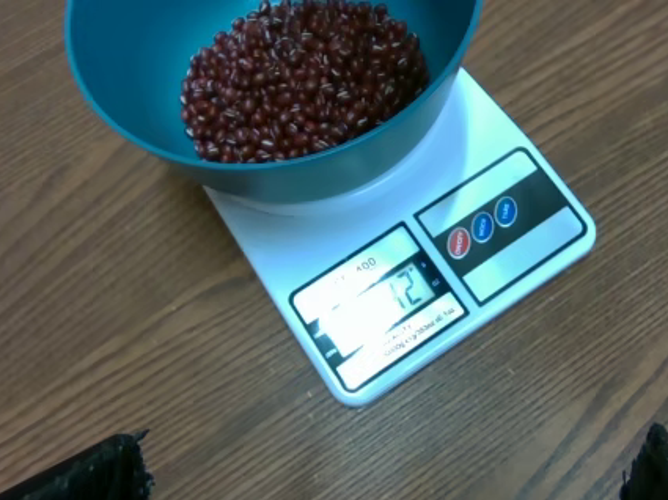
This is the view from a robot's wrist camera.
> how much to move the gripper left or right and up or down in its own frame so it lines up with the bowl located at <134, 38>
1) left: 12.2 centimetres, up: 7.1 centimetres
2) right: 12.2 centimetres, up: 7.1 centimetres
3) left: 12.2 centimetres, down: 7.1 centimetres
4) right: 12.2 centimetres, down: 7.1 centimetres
1) left: 12.2 centimetres, up: 7.1 centimetres
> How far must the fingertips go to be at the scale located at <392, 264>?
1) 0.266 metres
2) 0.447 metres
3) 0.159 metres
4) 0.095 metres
3) 0.159 metres
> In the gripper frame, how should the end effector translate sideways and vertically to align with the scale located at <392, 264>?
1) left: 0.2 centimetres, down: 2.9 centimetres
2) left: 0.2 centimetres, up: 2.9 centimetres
1) left: 0.2 centimetres, down: 2.9 centimetres
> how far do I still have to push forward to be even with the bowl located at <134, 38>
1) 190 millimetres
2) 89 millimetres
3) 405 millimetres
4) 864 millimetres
1) 190 millimetres
